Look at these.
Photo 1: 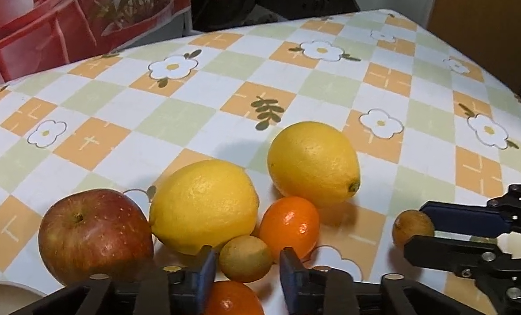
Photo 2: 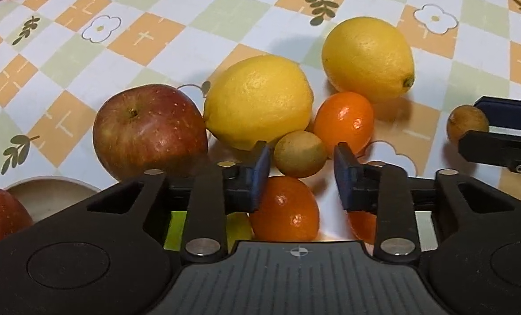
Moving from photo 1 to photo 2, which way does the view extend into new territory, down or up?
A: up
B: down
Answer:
B
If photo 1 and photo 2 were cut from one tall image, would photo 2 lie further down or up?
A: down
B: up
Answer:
A
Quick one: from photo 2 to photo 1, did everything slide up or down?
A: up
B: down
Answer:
B
